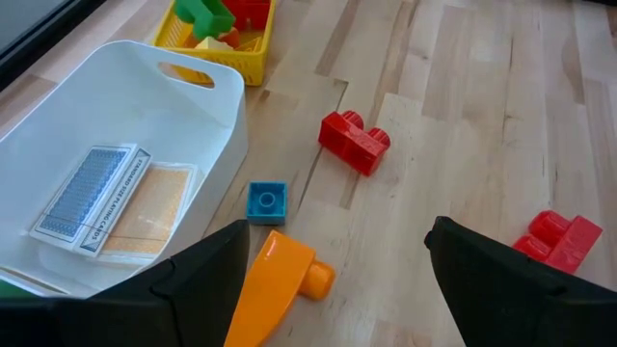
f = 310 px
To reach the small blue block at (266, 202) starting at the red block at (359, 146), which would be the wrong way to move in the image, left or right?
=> Right
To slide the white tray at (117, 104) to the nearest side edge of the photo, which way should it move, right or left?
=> Left
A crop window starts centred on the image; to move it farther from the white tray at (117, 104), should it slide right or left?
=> Right
